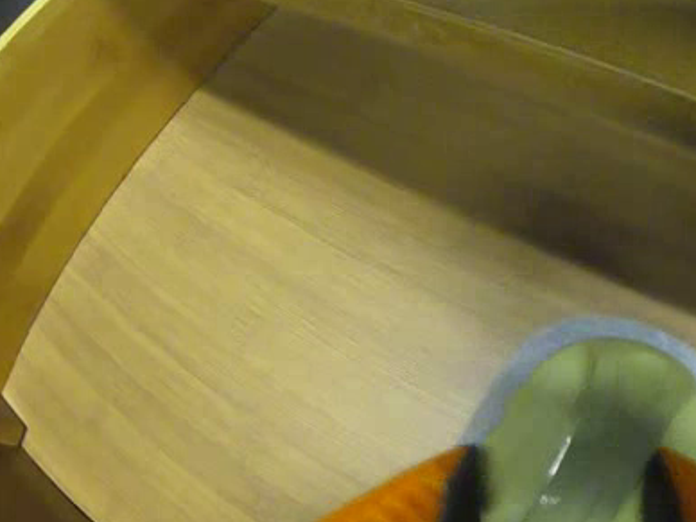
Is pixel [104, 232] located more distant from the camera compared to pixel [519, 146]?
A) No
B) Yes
B)
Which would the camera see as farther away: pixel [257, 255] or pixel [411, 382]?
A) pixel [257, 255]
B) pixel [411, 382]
A)
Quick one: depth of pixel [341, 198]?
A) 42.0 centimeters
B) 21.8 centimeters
B)
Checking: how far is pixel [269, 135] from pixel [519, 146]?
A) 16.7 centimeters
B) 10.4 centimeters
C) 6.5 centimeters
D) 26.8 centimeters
B)
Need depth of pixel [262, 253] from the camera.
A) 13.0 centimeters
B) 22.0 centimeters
B)
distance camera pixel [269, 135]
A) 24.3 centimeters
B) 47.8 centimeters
A)
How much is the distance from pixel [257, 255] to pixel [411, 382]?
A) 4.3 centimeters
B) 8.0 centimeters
B)
